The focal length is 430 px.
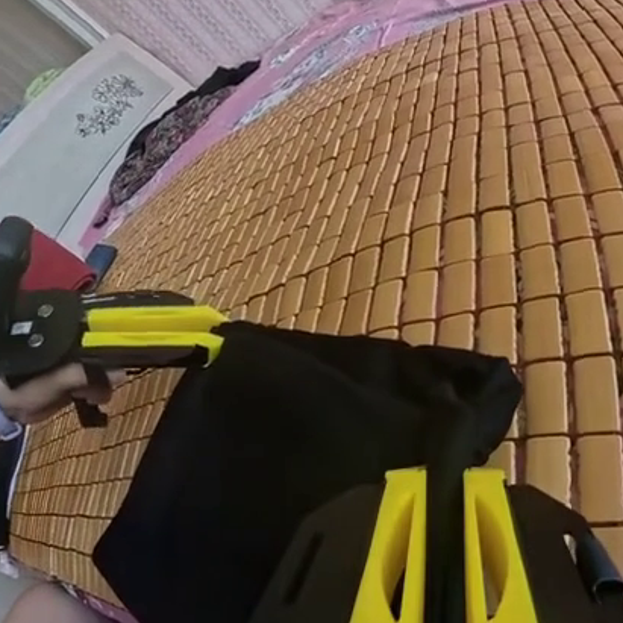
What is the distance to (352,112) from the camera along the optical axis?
1.751ft

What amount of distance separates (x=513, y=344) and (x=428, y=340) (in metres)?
0.049

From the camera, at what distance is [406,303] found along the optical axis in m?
0.254

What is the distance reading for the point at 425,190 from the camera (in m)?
0.316

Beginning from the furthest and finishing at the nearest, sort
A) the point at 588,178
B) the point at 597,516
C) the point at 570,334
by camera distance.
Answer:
the point at 588,178 → the point at 570,334 → the point at 597,516

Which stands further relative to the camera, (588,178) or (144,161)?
(144,161)

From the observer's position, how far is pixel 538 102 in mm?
319

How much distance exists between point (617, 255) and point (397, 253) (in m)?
0.140

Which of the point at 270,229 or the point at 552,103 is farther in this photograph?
the point at 270,229

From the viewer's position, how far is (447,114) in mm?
382

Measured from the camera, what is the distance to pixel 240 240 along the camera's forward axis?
1.652 feet

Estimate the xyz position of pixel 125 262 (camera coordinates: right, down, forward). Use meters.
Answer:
(-0.353, -0.108, 0.820)

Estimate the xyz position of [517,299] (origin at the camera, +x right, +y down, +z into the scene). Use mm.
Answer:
(104, -11, 208)

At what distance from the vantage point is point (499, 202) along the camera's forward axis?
0.848 feet

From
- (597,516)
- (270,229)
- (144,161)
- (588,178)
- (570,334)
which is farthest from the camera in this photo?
(144,161)

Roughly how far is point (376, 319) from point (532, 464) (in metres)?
0.136

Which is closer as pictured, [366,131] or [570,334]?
[570,334]

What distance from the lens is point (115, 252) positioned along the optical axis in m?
0.931

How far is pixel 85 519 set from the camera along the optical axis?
1.341 ft

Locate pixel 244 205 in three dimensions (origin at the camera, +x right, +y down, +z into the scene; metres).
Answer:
(-0.086, -0.135, 0.561)

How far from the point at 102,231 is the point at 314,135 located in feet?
3.328

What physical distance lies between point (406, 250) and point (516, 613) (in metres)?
0.251

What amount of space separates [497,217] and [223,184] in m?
0.509
